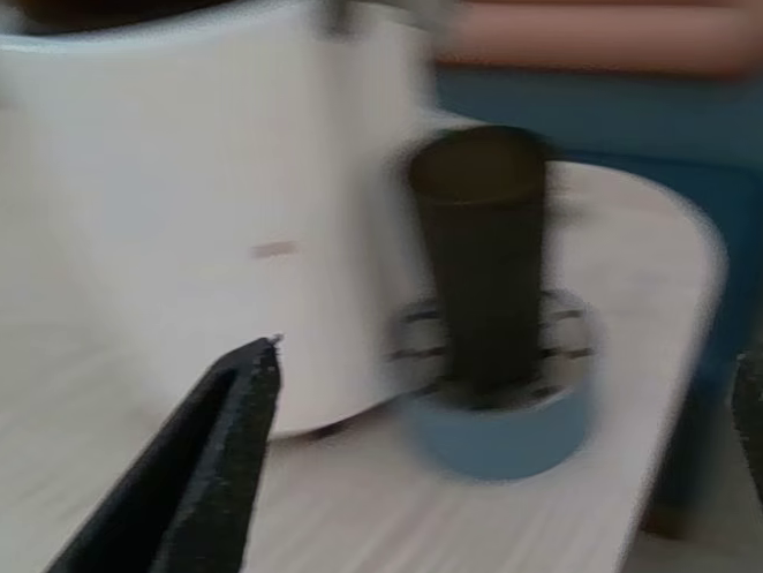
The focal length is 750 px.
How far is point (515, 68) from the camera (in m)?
1.211
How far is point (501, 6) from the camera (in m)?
1.120
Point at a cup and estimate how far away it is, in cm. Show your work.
Position in the image: (478, 170)
Opposite edges: (466, 390), (480, 125)
Span in the image = √((480 − 466)² + (390 − 125)²) = 265 px
True span ≈ 13.7 cm
Depth = focal length × true span ÷ span in the image = 750 × 13.7 ÷ 265 = 38.8 cm
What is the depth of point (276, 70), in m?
0.318
